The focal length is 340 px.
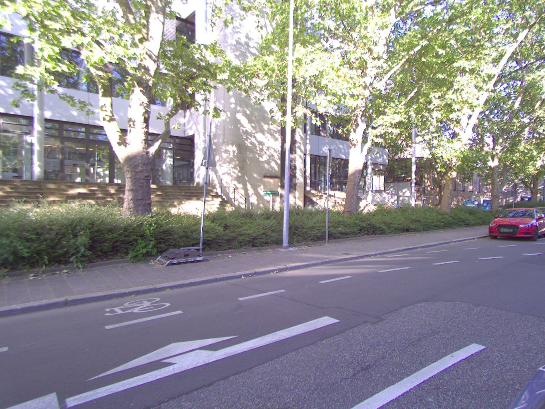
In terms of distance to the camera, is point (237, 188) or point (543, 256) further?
point (237, 188)

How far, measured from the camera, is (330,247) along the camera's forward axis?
1073cm

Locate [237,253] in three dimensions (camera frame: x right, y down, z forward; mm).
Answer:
(-963, 1310, 9437)

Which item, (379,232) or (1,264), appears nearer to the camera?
(1,264)

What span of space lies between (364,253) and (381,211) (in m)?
7.05

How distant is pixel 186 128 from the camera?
71.7 feet

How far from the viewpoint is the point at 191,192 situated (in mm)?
17543

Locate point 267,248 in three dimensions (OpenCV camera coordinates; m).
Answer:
(-0.13, 1.28, 10.19)

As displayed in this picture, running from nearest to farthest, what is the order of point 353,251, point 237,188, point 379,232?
point 353,251 → point 379,232 → point 237,188

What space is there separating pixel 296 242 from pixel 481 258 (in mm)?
5361

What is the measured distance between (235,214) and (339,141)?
22914mm

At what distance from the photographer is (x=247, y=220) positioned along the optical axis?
11.1m

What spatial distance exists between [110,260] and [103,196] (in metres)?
7.82

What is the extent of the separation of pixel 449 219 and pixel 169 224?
15553mm

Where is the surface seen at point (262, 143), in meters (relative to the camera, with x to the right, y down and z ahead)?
(-0.61, -3.49, 20.17)

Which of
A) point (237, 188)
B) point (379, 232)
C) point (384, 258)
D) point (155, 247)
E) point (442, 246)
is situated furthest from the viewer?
point (237, 188)

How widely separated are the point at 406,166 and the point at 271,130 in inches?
1128

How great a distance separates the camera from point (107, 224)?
25.3 ft

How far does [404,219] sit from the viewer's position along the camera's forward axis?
15.8 metres

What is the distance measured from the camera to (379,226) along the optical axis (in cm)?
1425

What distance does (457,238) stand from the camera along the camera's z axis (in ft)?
47.0

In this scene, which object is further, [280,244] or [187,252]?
[280,244]

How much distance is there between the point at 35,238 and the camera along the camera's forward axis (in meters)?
6.95
